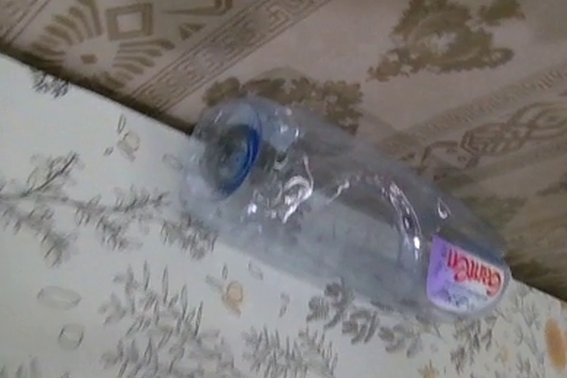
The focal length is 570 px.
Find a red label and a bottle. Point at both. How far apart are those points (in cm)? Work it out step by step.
Red label: pixel (466, 269), depth ≈ 24.1 cm
Bottle: pixel (294, 191), depth ≈ 19.6 cm
Offset across the image ≈ 7.7 cm
Depth offset = 24.1 - 19.6 = 4.5 cm
Total distance = √(offset across the image² + depth offset²) = √(7.7² + 4.5²) = 8.9 cm
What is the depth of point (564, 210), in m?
0.31
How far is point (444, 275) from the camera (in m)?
0.23
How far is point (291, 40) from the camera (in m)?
0.17
